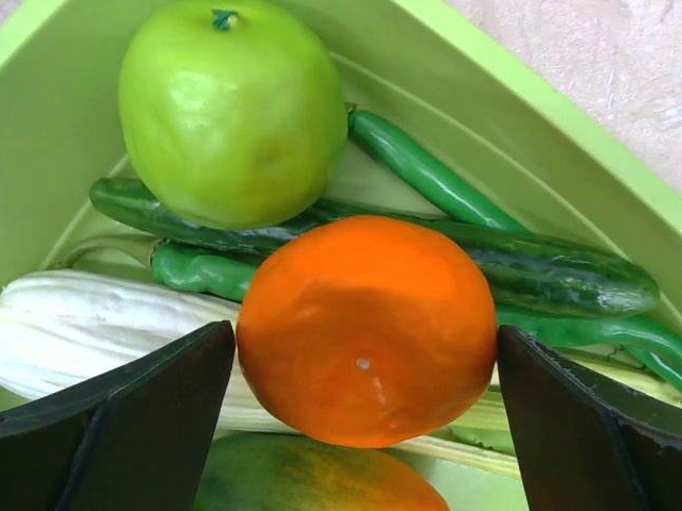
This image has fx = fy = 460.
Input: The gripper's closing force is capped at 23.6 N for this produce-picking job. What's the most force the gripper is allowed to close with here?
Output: The closing force is capped at 23.6 N.
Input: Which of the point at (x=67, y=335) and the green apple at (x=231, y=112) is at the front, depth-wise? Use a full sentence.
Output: Between the point at (x=67, y=335) and the green apple at (x=231, y=112), the one closer to the camera is the green apple.
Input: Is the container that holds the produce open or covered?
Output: Open, with no lid on
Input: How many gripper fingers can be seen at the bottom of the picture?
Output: There are two gripper fingers.
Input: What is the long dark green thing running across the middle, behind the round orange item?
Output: A cucumber
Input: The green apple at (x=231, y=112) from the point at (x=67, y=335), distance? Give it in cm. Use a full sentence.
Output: Taking depth into account, the green apple at (x=231, y=112) and the point at (x=67, y=335) are 11.4cm apart.
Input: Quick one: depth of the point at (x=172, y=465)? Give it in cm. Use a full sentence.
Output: Measured from the camera, the point at (x=172, y=465) is 10.8cm away.
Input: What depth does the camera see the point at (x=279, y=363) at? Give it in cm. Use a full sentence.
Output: The depth of the point at (x=279, y=363) is 13.7cm.
